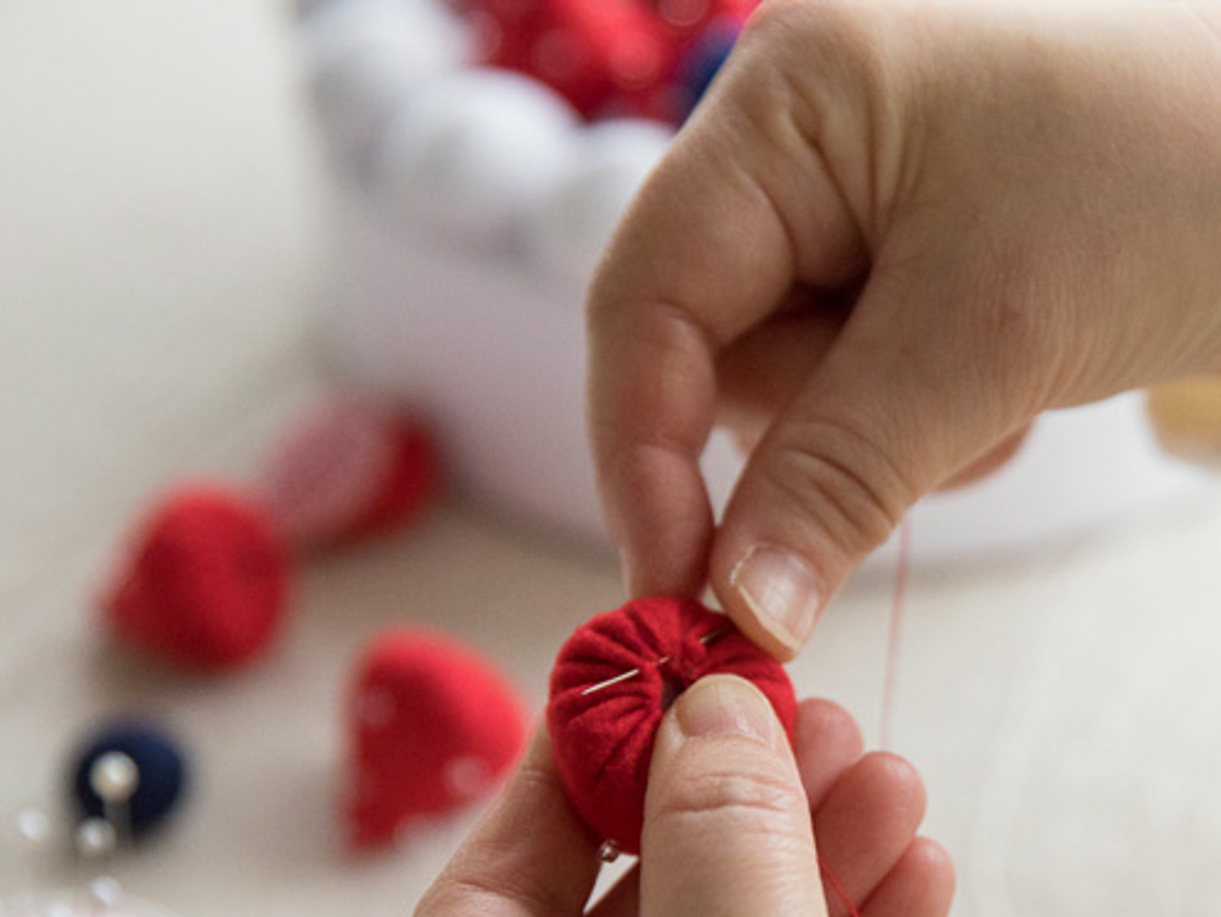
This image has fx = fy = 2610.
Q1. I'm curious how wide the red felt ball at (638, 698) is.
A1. 3.6 cm

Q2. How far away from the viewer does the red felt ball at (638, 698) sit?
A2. 38.9 cm

